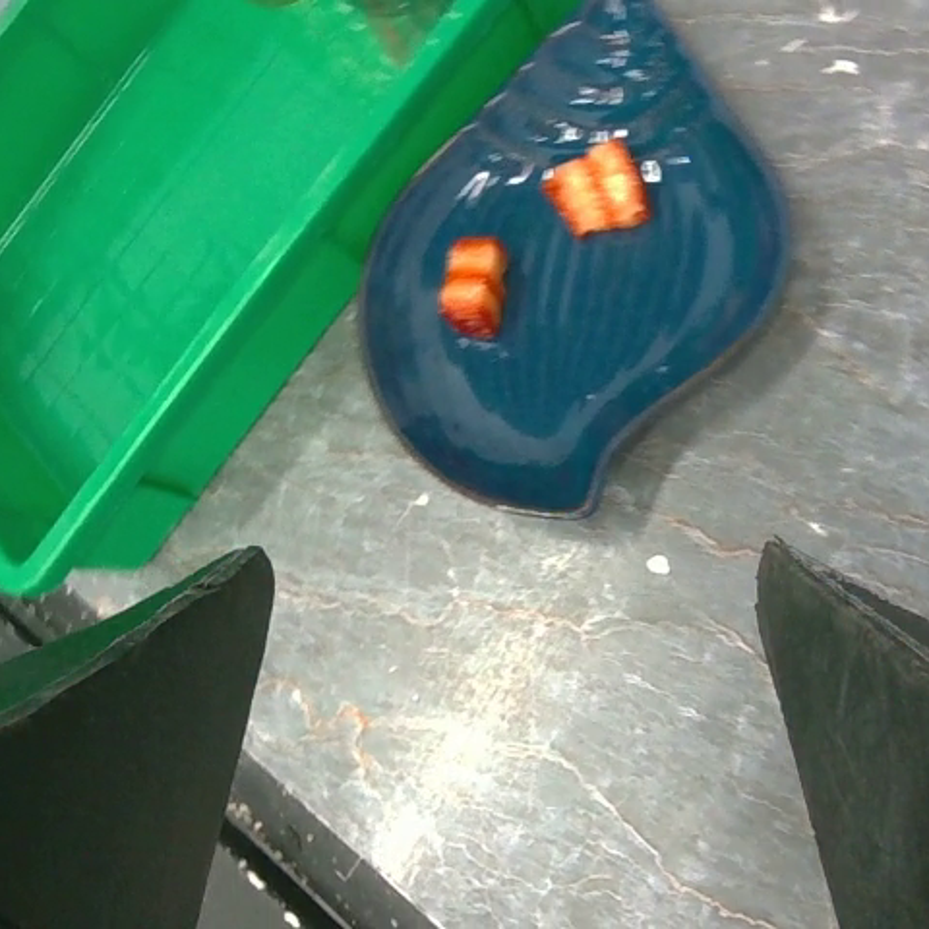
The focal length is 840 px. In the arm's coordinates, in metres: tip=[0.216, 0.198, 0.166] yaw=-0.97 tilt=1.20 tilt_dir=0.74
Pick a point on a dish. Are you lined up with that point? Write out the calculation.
Dish: at (513, 407)
Going straight down, the gripper lands at: (667, 635)
Offset right in the image: about -0.049 m
Offset up in the image: about 0.084 m
Image right, in the arm's axes = (cos(yaw), sin(yaw)) = (cos(-0.97), sin(-0.97)) = (0.565, -0.825)
Image up, in the arm's axes = (-sin(yaw), cos(yaw)) = (0.825, 0.565)
Move = offset right * image right + offset up * image up = -0.049 * (0.565, -0.825) + 0.084 * (0.825, 0.565) = (0.042, 0.088) m
New position = tip + move = (0.216, 0.198) + (0.042, 0.088) = (0.258, 0.286) m
Length of the move = sqrt(0.042^2 + 0.088^2) = 0.098 m
Lined up (within 0.02 m)? 0.098 >= 0.02, so no
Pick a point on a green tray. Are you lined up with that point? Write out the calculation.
Green tray: at (80, 289)
Going straight down, the gripper lands at: (667, 635)
Offset right in the image: about -0.293 m
Offset up in the image: about 0.184 m
Image right, in the arm's axes = (cos(yaw), sin(yaw)) = (cos(-0.97), sin(-0.97)) = (0.565, -0.825)
Image up, in the arm's axes = (-sin(yaw), cos(yaw)) = (0.825, 0.565)
Move = offset right * image right + offset up * image up = -0.293 * (0.565, -0.825) + 0.184 * (0.825, 0.565) = (-0.014, 0.346) m
New position = tip + move = (0.216, 0.198) + (-0.014, 0.346) = (0.202, 0.544) m
Length of the move = sqrt((-0.014)^2 + 0.346^2) = 0.346 m
Lined up (within 0.02 m)? 0.346 >= 0.02, so no
